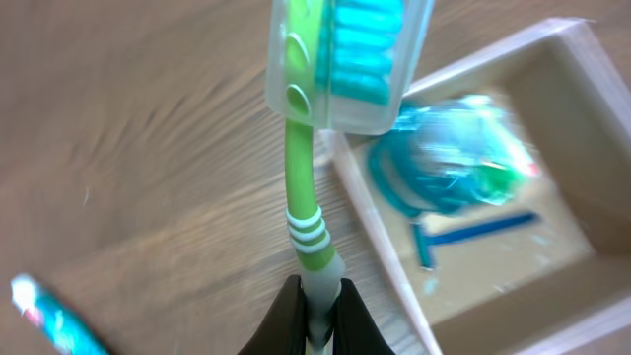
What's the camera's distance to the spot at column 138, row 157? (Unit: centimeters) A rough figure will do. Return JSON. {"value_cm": 33}
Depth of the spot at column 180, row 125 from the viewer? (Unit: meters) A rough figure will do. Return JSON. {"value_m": 0.33}
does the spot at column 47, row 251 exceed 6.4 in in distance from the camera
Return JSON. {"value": true}
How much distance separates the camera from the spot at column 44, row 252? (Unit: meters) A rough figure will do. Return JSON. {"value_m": 0.32}
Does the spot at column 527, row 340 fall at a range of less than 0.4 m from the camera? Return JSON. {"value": true}
